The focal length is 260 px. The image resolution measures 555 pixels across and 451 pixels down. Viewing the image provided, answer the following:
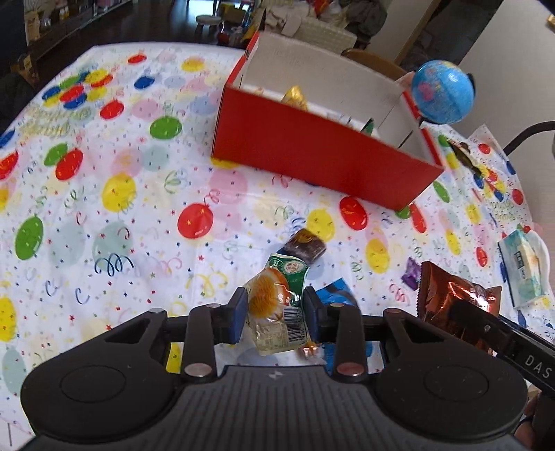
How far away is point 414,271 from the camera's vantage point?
1.046 feet

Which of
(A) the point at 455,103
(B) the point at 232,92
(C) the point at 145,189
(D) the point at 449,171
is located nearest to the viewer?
(B) the point at 232,92

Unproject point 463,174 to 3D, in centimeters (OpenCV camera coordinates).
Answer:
(45.6, -13.6, 49.5)

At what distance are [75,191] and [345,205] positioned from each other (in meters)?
0.340

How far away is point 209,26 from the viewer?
2158mm

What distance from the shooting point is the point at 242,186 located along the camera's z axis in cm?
30.2

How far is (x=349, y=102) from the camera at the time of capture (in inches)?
16.87

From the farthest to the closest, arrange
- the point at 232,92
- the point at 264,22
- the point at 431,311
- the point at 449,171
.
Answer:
the point at 264,22, the point at 449,171, the point at 232,92, the point at 431,311

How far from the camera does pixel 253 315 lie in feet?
0.458

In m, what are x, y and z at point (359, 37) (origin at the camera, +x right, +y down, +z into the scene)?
(0.674, -1.524, 1.554)

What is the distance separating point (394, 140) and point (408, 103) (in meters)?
0.074

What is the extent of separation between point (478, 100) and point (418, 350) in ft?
4.143

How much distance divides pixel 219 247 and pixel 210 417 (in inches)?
8.71

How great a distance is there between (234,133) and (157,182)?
10.3 cm

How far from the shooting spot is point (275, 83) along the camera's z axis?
0.411 meters

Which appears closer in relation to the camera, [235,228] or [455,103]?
[235,228]

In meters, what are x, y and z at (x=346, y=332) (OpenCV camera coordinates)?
(0.024, 0.034, 0.081)

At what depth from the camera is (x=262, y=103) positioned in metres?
0.233

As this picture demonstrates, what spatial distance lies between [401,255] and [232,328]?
0.970 feet

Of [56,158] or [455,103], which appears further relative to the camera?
[455,103]

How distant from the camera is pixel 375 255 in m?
0.311

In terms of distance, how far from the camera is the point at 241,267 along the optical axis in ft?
0.838

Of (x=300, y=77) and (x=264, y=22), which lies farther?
(x=264, y=22)
